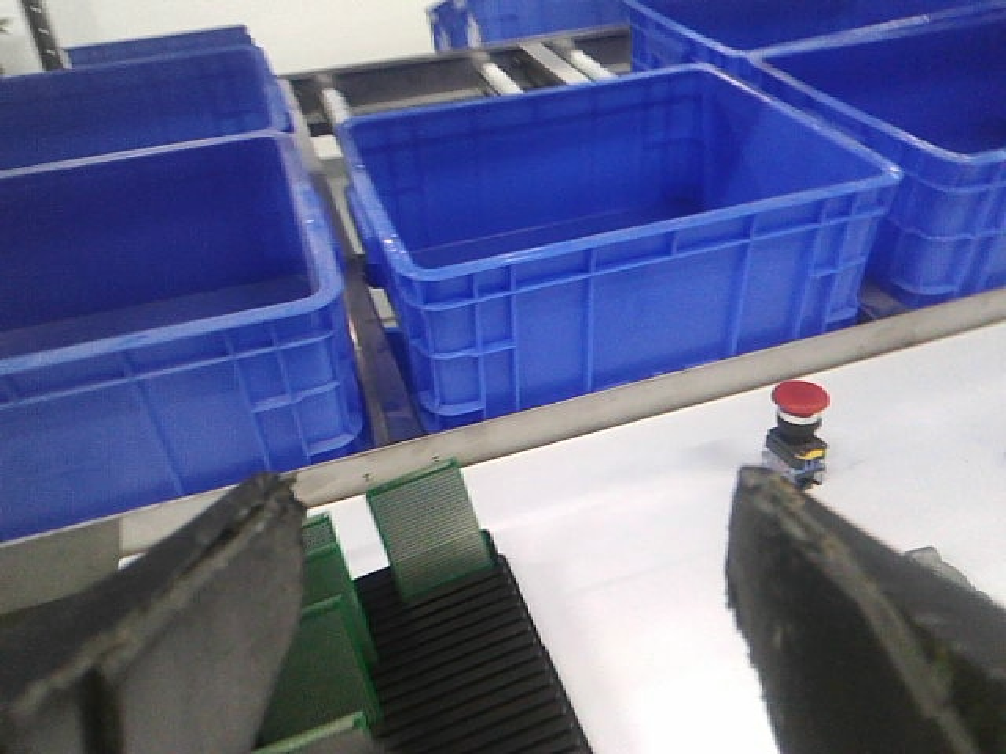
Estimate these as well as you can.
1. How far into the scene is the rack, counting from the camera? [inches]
From the lens, the rack is about 16.9 inches away.
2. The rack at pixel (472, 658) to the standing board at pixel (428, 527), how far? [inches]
The segment joining the rack and the standing board has a length of 3.2 inches.
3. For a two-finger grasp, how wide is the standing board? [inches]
The span of the standing board from edge to edge is 2.3 inches.
